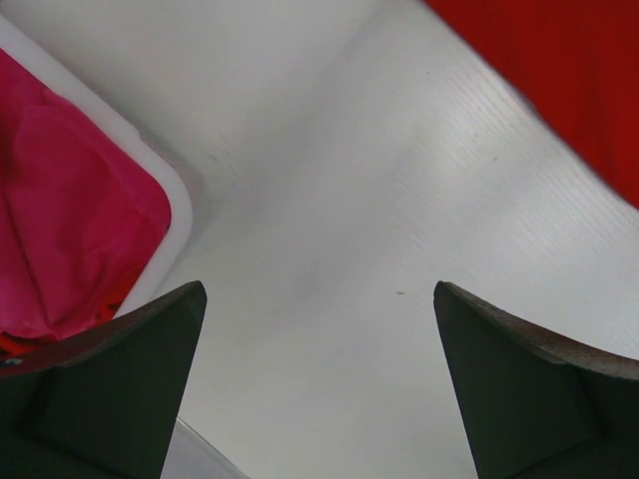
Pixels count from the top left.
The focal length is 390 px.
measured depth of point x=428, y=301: 13.5 inches
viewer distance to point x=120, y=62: 12.9 inches
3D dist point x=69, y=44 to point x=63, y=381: 14.4 inches
